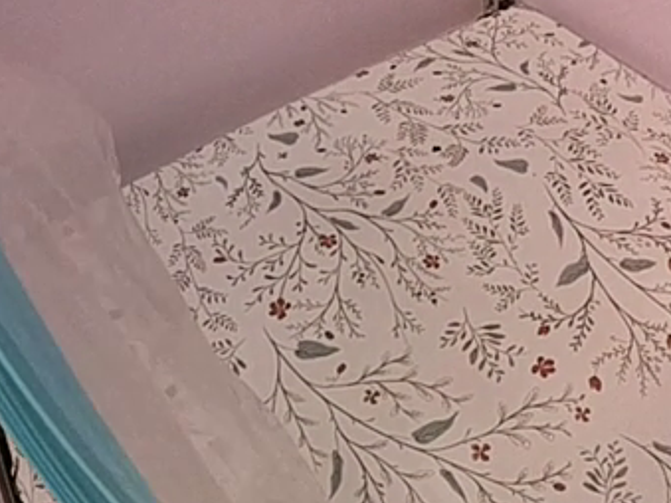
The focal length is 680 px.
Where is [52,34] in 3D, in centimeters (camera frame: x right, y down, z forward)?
(-26.2, -20.4, 57.1)

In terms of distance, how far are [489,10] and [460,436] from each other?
1.987ft

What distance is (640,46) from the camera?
2.178ft

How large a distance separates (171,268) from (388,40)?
407 millimetres

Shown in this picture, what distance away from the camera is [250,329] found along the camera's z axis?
521 mm

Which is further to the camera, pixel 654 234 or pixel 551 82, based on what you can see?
pixel 551 82

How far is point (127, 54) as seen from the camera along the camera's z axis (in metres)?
0.628

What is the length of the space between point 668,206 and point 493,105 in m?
0.205

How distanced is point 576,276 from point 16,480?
1.518 feet

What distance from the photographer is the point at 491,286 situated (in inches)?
20.20

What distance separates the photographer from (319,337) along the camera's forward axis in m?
0.506

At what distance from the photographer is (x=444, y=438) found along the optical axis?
43.7cm

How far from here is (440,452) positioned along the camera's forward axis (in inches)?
16.96

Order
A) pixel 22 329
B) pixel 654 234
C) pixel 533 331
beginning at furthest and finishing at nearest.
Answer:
pixel 654 234 > pixel 533 331 > pixel 22 329

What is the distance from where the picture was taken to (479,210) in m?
0.566

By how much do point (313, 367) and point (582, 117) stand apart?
0.364 meters

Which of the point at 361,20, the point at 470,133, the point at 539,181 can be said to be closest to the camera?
the point at 539,181

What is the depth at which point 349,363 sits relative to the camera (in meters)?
0.487

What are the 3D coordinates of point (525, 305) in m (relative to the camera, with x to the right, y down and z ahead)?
(0.144, 0.040, 0.496)

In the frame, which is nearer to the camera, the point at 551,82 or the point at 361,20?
the point at 551,82

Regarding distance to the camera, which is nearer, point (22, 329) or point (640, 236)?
point (22, 329)

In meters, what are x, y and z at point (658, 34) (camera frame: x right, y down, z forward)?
(0.340, -0.230, 0.633)

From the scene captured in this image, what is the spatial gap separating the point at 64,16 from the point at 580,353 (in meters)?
0.529
